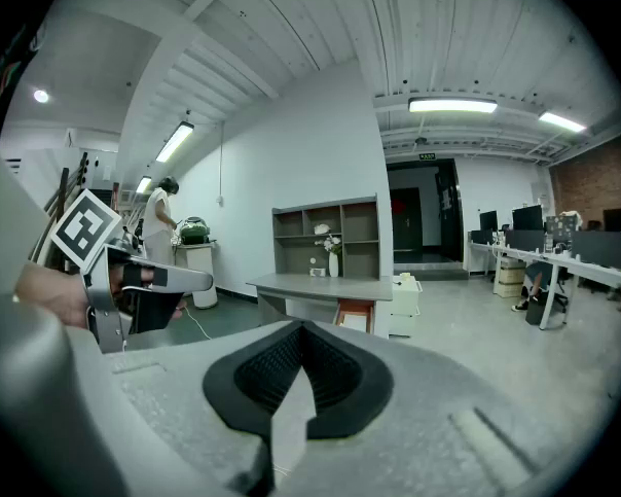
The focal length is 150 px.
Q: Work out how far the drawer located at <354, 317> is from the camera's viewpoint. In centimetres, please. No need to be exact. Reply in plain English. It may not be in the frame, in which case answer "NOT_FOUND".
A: 80 cm, roughly.
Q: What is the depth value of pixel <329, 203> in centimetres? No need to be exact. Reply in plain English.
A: Around 112 cm.
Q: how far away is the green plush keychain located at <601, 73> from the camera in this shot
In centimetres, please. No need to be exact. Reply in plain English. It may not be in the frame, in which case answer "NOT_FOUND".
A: NOT_FOUND
